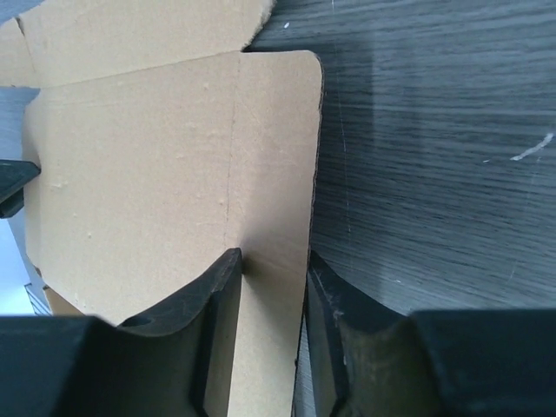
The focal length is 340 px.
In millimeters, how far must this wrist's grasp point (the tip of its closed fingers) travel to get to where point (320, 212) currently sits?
34

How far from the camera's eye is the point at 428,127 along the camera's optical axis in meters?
0.120

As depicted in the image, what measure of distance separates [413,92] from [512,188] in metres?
0.046

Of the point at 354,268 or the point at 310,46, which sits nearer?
the point at 310,46

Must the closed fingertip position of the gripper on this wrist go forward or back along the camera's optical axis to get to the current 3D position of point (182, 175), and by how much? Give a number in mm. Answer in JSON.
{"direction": "forward", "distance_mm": 34}

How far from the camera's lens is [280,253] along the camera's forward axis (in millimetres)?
143

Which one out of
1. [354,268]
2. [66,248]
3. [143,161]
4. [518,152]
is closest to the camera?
[518,152]

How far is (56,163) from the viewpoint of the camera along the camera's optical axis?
290 mm

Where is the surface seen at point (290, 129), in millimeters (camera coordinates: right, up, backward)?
(7, 33, -135)

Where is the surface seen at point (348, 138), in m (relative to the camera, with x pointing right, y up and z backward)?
(0.031, 0.031, -0.141)

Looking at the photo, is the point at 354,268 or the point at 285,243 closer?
the point at 285,243

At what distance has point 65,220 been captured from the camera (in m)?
0.289

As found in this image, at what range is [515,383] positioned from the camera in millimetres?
30

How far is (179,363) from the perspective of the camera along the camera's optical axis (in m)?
0.051

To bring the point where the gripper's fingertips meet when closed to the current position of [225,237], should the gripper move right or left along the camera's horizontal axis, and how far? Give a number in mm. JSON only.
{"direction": "left", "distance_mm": 21}

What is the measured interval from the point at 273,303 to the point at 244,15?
126 millimetres

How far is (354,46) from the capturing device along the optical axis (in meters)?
0.127

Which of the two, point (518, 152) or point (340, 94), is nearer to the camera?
point (518, 152)

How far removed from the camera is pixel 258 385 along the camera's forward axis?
15.9 centimetres

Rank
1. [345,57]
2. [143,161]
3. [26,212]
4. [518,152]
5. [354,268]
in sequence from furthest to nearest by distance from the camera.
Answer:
[26,212]
[143,161]
[354,268]
[345,57]
[518,152]

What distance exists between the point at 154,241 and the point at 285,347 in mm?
106

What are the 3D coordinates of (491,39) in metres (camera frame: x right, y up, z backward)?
(0.065, 0.052, -0.101)

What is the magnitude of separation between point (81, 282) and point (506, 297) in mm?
292

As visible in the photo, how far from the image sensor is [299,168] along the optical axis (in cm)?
13.4

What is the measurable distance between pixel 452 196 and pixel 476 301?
43 mm

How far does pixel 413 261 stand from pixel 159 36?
17.3 centimetres

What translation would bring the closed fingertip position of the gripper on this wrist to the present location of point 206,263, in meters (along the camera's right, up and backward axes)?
(-0.033, -0.009, -0.027)
